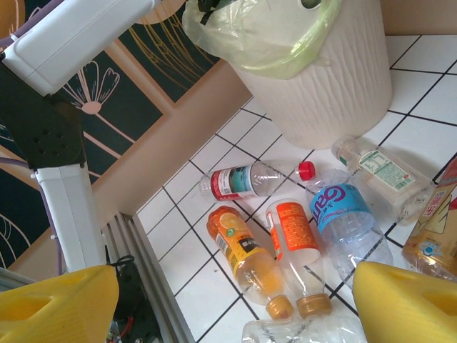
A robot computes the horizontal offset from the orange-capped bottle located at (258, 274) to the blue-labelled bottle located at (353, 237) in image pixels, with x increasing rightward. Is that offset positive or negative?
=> Positive
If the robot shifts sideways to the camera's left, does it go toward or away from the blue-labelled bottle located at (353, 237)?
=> Away from
